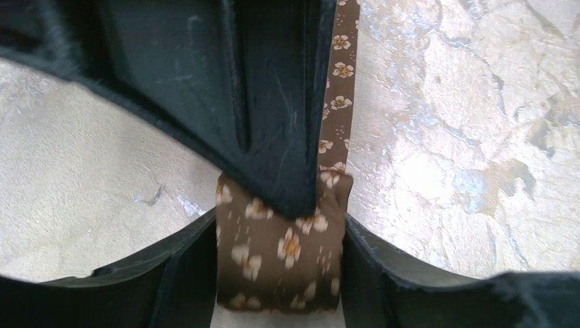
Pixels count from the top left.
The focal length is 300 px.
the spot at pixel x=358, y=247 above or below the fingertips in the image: below
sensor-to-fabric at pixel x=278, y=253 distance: 0.107 meters
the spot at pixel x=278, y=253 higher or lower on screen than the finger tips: lower
